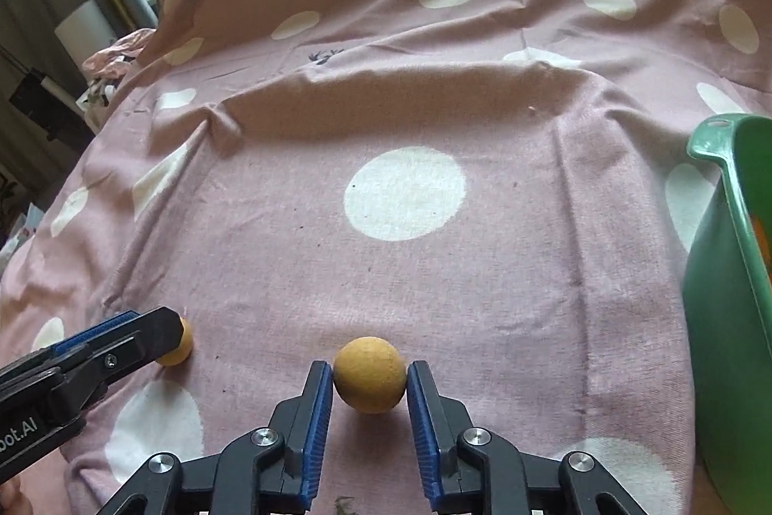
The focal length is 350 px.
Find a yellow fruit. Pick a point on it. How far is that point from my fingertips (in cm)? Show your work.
Where the fingertips would meet: at (374, 378), depth ≈ 12.9 cm
Yellow fruit: at (370, 372), depth ≈ 11.2 cm
Forward = object depth - fingertip depth = 11.2 - 12.9 = -1.7 cm
Right of the fingertips ≈ -0.1 cm
Down from the fingertips ≈ -0.7 cm
Total distance = √(forward² + right² + down²) = √((-1.7)² + (-0.1)² + (-0.7)²) = 1.8 cm
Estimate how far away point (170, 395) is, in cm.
15.9
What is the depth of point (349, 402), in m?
0.118
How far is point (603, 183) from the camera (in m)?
0.134
